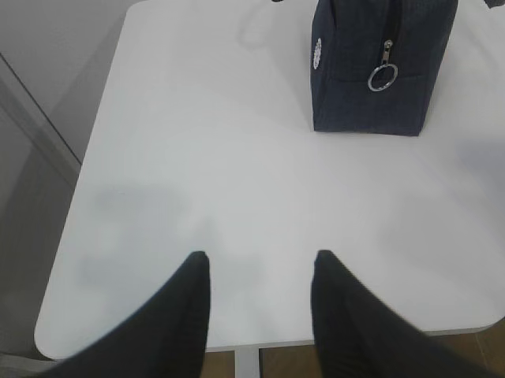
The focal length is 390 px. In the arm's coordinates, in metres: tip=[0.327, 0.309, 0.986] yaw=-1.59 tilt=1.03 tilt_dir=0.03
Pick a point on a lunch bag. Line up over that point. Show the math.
Lunch bag: at (379, 66)
Spot straight below the gripper: below the picture
Gap right in the picture ≈ 0.108 m
Gap up in the picture ≈ 0.272 m
Picture right, in the arm's axes = (cos(yaw), sin(yaw)) = (cos(-1.59), sin(-1.59)) = (-0.019, -1.000)
Picture up, in the arm's axes = (-sin(yaw), cos(yaw)) = (1.000, -0.019)
Move = gap right * picture right + gap up * picture up = 0.108 * (-0.019, -1.000) + 0.272 * (1.000, -0.019) = (0.270, -0.113) m
New position = tip + move = (0.327, 0.309) + (0.270, -0.113) = (0.597, 0.196) m
Length of the move = sqrt(0.270^2 + (-0.113)^2) = 0.293 m
Lined up before moving (within 0.02 m)? 0.293 >= 0.02, so no
